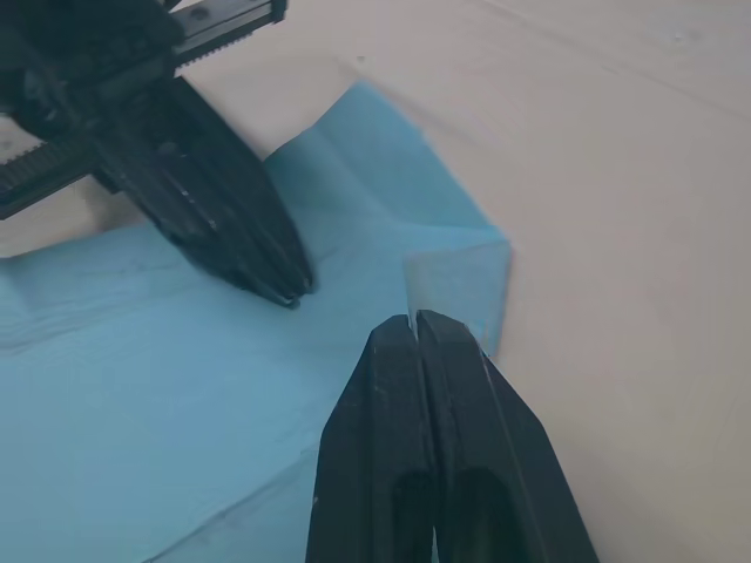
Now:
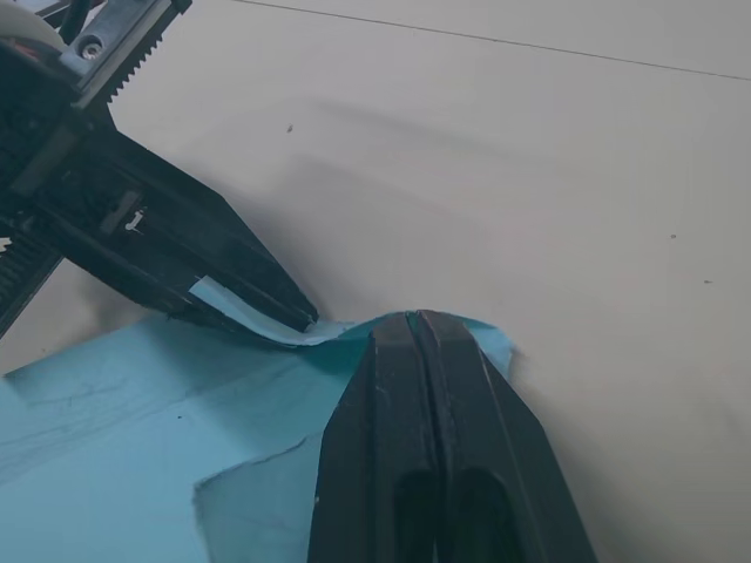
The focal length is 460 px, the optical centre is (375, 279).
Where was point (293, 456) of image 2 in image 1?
[339, 327]
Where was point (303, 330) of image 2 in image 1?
moved
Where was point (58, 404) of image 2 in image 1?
[137, 253]
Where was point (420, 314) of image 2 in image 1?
on the gripper
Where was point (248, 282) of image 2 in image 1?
moved
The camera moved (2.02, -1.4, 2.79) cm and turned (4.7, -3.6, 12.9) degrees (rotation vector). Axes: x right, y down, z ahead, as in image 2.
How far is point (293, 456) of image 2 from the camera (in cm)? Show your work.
Match in image 1: (339, 327)
Lens distortion: small
Without the rotation = (339, 327) rotated by (-4.7, 3.6, -12.9) degrees = (383, 369)
Shift in x = 383 − 293 = 90 px
Pixels from centre = 383 − 375 = 8 px
Depth = (focal length × move right − pixels from centre × move ahead) ÷ shift = (460 × 2.02 − 8 × 2.79) ÷ 90 = (929.2 − 22.32) ÷ 90 = 906.88 ÷ 90 = 10.1 cm
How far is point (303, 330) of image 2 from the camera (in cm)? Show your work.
Match in image 1: it moved, so can't triangulate
Depth by eye ≈ 11.7 cm
